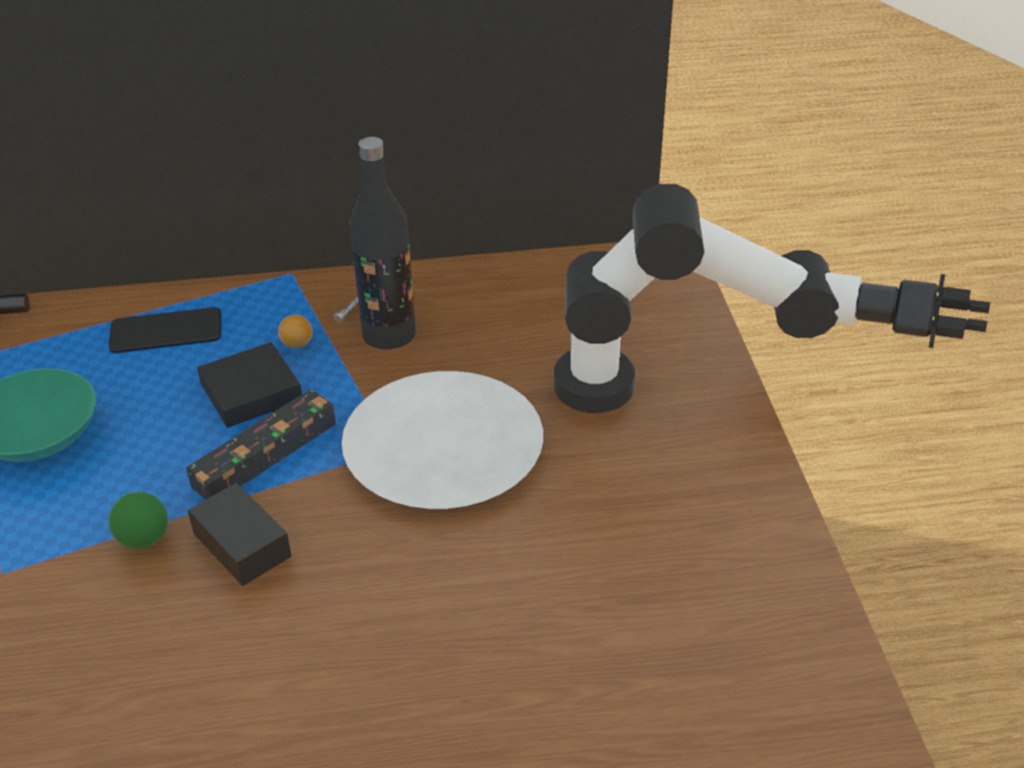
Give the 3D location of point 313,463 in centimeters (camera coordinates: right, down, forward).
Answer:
(-24.7, 9.9, 153.9)

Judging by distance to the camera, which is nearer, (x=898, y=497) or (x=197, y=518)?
(x=197, y=518)

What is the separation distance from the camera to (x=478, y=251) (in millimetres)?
2219

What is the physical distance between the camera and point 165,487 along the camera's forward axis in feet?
4.954

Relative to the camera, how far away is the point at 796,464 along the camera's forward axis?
152.8 cm

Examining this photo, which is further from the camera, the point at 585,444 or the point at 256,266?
the point at 256,266

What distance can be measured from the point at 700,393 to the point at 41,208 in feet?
3.772

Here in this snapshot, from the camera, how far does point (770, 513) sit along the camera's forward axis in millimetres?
1466

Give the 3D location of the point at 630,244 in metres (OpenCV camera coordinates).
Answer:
(0.142, -0.167, 1.475)

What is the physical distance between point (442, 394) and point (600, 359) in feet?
0.705

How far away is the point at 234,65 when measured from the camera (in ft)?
6.335

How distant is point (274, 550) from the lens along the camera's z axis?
1.395 m

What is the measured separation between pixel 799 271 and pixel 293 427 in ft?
2.194

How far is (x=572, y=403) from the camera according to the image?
1.601m

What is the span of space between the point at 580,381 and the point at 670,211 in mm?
273

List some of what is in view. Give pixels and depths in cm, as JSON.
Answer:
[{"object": "box", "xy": [249, 384], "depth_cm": 160.9}, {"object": "bowl", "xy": [42, 412], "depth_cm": 161.0}]

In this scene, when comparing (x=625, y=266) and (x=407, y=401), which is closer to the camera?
(x=625, y=266)

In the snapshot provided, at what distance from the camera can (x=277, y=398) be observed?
5.261 ft
